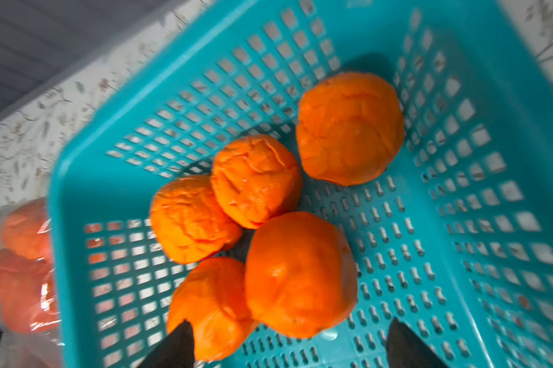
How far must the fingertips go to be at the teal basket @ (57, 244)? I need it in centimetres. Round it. It measures 18 centimetres.
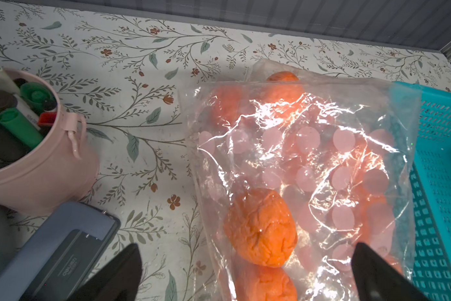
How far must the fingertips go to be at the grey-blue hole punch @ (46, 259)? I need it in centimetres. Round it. It measures 21 centimetres.
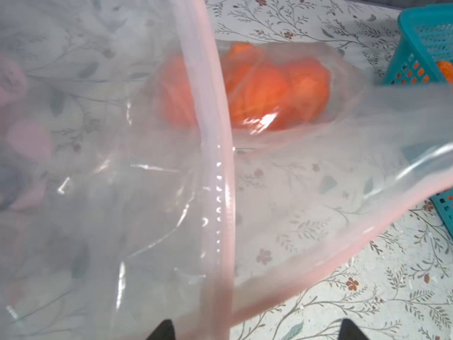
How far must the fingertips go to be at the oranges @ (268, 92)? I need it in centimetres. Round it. It measures 16 centimetres.
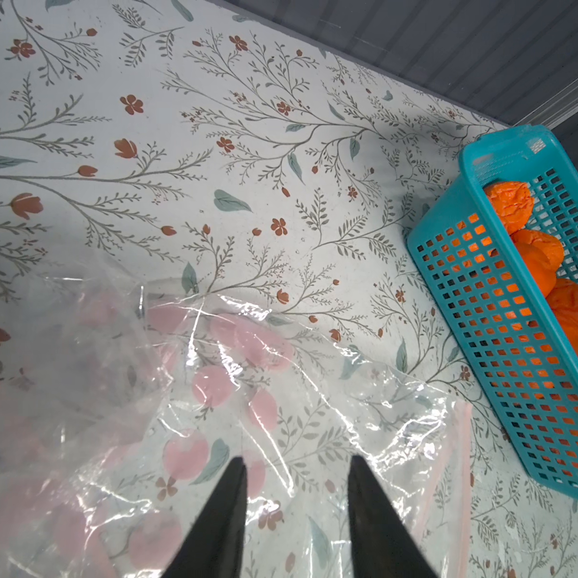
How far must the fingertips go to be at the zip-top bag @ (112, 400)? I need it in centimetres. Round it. It measures 14 centimetres.
